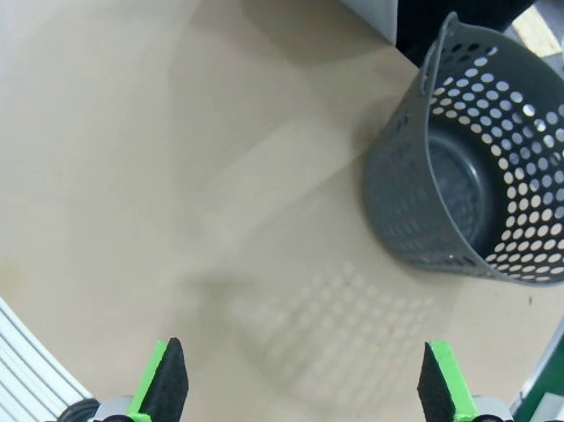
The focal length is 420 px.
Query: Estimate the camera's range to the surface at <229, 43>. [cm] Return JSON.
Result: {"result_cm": 50.5}
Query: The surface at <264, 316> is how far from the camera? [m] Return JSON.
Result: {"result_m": 0.444}
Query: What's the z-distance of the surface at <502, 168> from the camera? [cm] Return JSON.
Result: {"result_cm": 48.1}
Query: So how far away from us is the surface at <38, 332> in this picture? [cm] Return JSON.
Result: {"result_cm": 39.8}
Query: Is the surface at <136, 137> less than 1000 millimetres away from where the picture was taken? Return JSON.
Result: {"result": true}
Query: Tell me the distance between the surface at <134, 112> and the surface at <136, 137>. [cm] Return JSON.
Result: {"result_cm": 3.1}
